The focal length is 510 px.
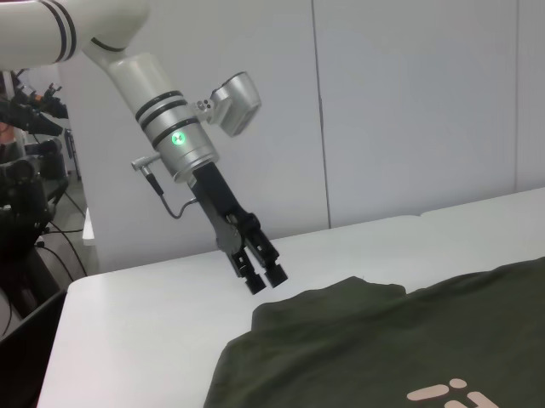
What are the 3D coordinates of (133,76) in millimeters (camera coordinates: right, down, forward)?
(-126, -113, 455)

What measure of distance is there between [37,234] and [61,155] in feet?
1.68

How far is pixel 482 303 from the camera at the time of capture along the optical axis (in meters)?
0.59

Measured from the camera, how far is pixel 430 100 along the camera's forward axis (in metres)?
0.93

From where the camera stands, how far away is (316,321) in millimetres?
582

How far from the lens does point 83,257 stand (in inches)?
72.35

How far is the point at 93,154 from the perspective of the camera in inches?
31.76

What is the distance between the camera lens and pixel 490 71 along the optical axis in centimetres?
95.1

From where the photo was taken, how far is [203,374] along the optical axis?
1.693 feet

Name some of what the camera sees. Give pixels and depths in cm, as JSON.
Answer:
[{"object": "spread sleeve", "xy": [341, 298], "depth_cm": 63.8}]

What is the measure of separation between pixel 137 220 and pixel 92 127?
16.3cm

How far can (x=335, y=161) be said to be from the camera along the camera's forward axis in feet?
2.98

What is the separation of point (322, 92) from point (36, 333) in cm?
56.8

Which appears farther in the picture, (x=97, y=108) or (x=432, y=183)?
(x=432, y=183)

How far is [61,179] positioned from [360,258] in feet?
4.68

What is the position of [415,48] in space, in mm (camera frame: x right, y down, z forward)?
(239, -273, 903)

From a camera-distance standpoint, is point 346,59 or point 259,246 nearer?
point 259,246

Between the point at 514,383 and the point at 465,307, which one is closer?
the point at 514,383
